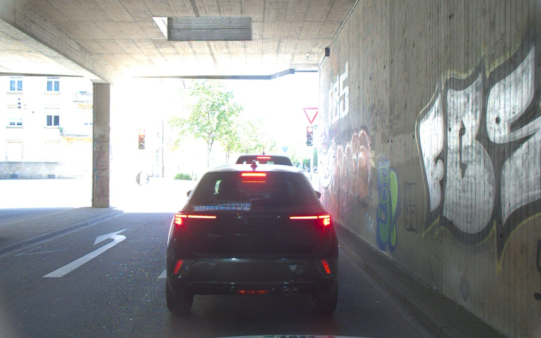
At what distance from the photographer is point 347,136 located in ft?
36.2

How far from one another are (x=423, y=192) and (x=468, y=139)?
4.81 ft

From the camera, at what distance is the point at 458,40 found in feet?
16.4

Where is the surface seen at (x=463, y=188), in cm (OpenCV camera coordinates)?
(203, 23, 491)

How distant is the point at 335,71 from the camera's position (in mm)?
12669

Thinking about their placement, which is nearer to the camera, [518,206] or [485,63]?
[518,206]

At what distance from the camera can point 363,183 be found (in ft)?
31.0

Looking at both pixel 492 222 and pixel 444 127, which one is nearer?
pixel 492 222

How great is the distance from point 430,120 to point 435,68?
2.01 feet

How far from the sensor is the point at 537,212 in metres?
3.63

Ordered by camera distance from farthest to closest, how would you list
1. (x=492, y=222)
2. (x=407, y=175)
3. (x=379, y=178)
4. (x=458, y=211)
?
(x=379, y=178) > (x=407, y=175) > (x=458, y=211) > (x=492, y=222)

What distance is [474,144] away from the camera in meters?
4.66

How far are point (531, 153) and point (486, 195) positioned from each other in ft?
2.63

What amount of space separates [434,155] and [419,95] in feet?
3.05

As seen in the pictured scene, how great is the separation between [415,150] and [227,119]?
50682mm

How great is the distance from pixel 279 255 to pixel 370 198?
4941mm

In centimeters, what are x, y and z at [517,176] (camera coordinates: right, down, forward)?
(208, 8, 391)

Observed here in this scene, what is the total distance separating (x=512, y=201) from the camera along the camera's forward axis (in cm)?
397

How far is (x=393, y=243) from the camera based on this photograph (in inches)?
286

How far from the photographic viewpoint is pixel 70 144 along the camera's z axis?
46975 millimetres

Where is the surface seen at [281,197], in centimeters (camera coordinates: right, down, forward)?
(8, 33, 512)

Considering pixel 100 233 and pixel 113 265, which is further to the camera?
pixel 100 233

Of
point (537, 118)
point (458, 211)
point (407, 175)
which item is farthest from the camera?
point (407, 175)
